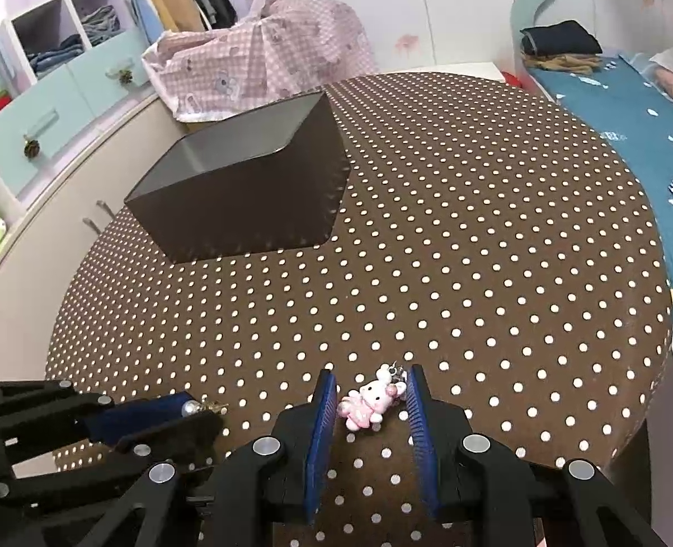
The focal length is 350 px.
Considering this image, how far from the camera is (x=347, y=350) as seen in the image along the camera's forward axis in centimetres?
15.7

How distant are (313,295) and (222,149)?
0.109m

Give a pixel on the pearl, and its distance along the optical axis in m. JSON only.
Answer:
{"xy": [190, 407], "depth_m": 0.144}

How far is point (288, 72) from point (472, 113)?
2.553 feet

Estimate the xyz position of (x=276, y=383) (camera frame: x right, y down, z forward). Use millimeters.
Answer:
(-29, 52, 157)

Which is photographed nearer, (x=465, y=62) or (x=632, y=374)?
(x=632, y=374)

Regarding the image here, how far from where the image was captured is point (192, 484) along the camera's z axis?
0.212ft

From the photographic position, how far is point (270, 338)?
178mm

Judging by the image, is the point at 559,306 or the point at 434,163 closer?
the point at 559,306

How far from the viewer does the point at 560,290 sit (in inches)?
5.49

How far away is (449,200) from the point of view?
0.673ft

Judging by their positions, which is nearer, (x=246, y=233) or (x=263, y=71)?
(x=246, y=233)

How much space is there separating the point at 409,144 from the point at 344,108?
5.53 inches

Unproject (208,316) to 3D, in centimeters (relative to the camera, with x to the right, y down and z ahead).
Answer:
(-8.0, 2.6, 20.4)

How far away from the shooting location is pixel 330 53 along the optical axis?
104.3 centimetres

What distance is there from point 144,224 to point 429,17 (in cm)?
157.5

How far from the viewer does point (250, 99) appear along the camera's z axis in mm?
906

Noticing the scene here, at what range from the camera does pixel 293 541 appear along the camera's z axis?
10.5cm
